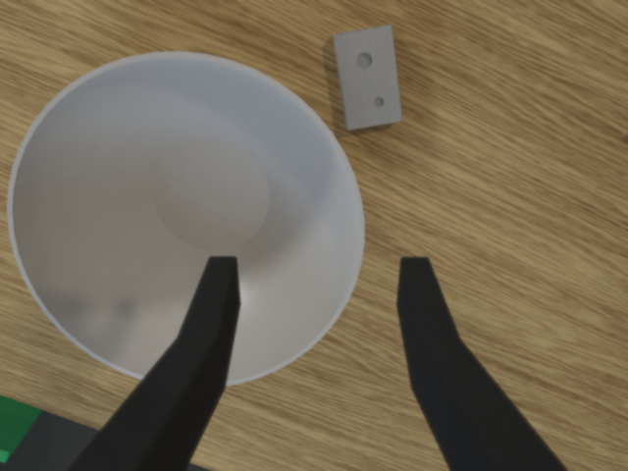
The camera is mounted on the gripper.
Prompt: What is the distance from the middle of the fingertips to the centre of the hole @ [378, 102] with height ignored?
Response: 49 mm

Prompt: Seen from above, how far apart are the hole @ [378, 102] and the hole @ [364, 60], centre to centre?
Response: 30 mm

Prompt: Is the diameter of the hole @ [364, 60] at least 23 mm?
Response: no

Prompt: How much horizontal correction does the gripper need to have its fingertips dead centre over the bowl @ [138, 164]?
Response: 97 mm

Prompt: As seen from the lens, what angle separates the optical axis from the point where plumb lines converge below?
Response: 20 degrees

